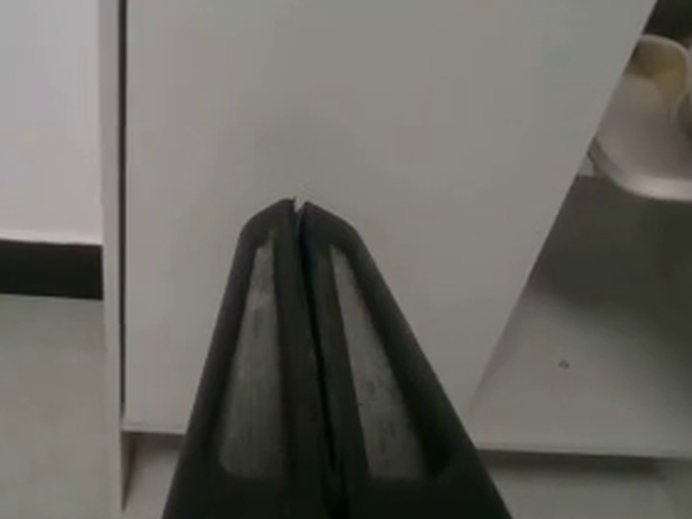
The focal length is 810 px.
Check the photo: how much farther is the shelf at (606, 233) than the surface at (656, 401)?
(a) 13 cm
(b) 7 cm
a
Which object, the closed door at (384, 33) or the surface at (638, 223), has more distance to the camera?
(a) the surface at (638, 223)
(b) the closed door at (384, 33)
a
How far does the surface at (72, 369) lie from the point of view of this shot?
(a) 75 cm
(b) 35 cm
a
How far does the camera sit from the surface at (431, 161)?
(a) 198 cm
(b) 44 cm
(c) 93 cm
b
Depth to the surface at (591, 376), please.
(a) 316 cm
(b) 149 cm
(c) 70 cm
c
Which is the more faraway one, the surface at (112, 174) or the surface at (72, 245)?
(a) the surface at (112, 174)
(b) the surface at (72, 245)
b
